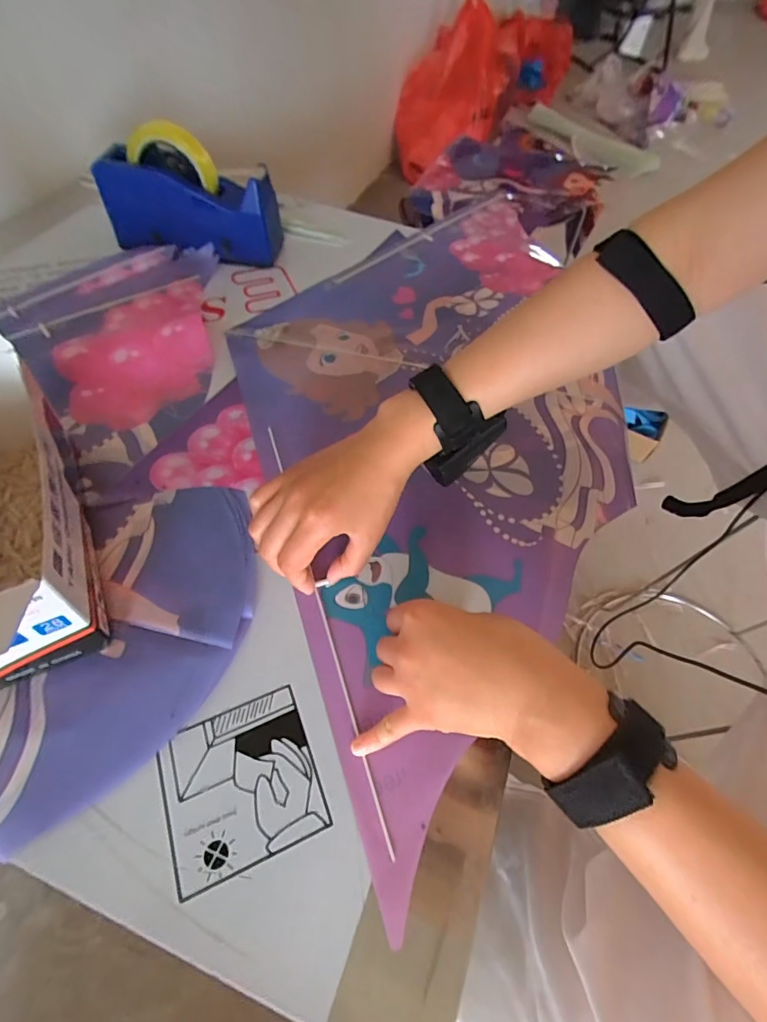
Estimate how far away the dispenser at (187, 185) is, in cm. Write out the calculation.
Edge pixels: (92, 177), (278, 203)
Actual size ≈ 23.0 cm
Apparent size = sqrt((278 - 92)^2 + (203 - 177)^2) = 188 px
Focal length ≈ 460 px
Distance = focal length * actual size / apparent size = 460 * 23.0 / 188 = 56.3 cm
